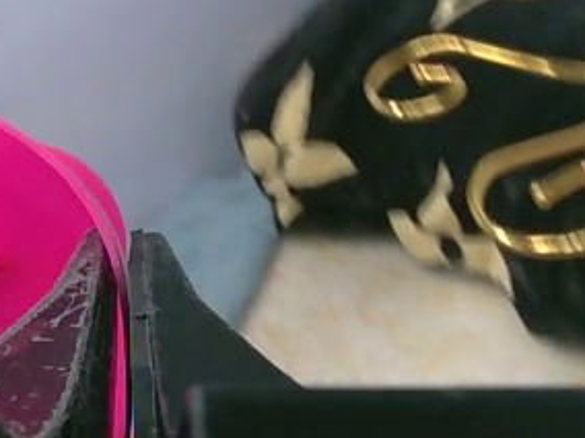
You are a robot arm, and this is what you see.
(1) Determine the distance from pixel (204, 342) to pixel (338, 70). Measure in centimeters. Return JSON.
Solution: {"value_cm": 68.3}
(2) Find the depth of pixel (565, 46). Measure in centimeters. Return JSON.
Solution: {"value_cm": 60.9}
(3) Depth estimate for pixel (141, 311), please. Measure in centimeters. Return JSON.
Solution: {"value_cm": 10.3}
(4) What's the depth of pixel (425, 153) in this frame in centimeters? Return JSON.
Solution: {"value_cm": 68.5}
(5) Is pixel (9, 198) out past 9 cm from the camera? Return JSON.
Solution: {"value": true}
